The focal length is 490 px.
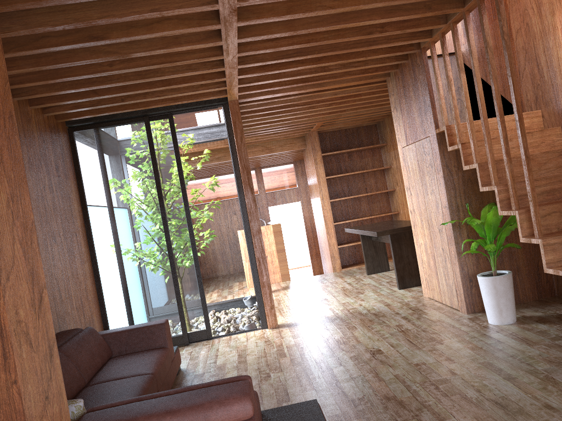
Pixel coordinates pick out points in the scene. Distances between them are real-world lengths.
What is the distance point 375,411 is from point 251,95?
10.7ft

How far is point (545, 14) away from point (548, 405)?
2921mm

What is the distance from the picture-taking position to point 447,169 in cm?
413

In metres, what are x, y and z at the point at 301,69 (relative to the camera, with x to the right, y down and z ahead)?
(0.11, -1.28, 4.34)

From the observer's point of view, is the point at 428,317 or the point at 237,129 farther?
the point at 237,129

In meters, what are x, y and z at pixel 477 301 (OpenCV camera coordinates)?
(1.61, 0.76, 4.15)

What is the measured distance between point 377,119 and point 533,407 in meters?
6.07

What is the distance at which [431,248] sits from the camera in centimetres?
466

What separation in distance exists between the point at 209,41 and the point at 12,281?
226cm

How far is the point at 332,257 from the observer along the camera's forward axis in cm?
785

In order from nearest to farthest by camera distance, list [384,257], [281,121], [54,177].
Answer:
[54,177]
[281,121]
[384,257]

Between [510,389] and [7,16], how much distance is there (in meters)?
3.26

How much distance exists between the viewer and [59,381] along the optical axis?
1.49 metres

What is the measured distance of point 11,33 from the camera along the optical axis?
2.52 meters

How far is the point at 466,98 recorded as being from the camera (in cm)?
360

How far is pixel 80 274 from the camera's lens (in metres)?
4.31

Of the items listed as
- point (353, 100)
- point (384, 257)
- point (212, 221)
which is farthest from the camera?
point (212, 221)

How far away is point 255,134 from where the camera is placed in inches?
281

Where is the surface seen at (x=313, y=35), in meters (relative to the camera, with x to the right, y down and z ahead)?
(0.18, -1.28, 3.50)

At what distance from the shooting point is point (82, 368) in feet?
9.81

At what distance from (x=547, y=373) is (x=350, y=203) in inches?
224

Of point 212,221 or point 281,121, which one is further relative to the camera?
point 212,221
